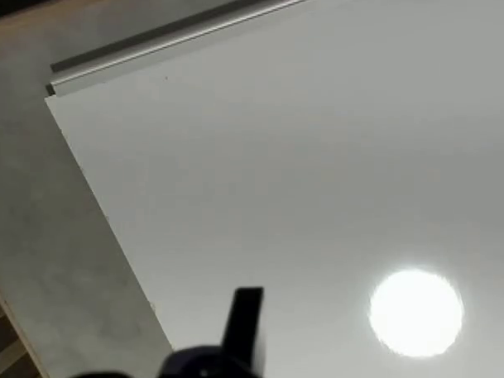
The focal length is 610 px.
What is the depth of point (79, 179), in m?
0.57
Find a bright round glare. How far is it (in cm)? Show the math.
Position in the image: (415, 304)
Opposite edges: (370, 306), (461, 321)
Size in pixels = sqrt((461 - 370)**2 + (321 - 306)**2) = 92 px
Real size ~ 8.7 cm
Distance from the camera = focal length * real size / size in pixels = 610 * 8.7 / 92 = 57.7 cm
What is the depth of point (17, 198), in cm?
58.3
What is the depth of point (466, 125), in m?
0.50
